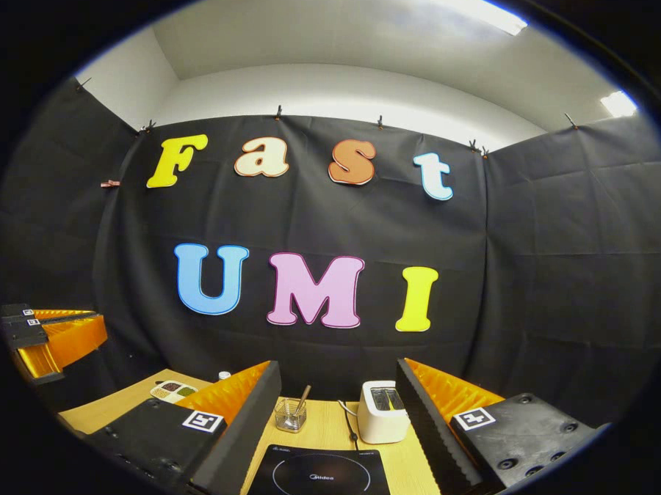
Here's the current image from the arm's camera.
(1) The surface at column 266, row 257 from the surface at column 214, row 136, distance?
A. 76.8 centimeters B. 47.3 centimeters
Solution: A. 76.8 centimeters
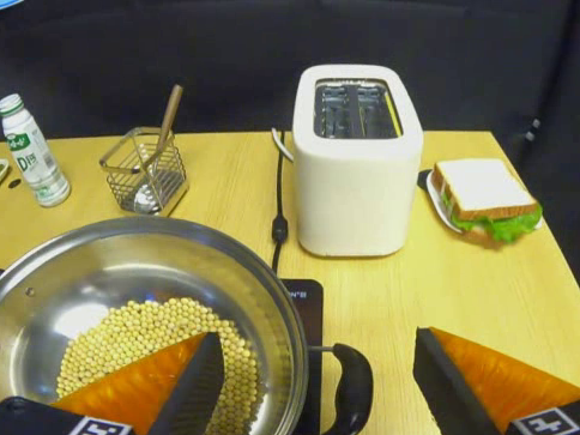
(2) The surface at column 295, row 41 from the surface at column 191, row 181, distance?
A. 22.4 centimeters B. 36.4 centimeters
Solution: B. 36.4 centimeters
